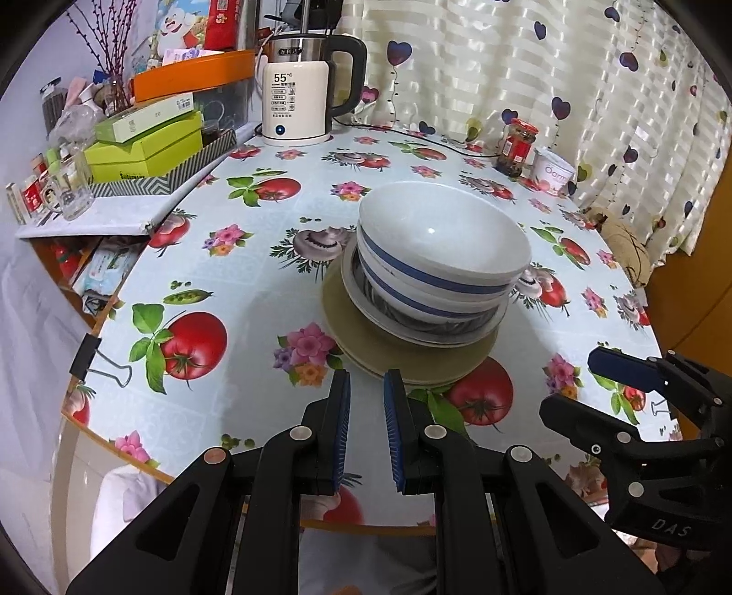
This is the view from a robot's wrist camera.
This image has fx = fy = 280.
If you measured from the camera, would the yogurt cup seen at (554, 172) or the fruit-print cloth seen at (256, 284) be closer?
It's the fruit-print cloth.
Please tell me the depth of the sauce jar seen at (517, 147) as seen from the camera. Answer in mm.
Close to 463 millimeters.
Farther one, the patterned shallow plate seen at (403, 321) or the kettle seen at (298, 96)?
Farther: the kettle
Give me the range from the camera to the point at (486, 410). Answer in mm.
About 199 millimeters from the camera.
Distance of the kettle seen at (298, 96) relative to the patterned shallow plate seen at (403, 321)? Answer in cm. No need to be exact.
Looks like 47 centimeters.
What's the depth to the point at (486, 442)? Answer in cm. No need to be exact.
That's 18 centimeters.
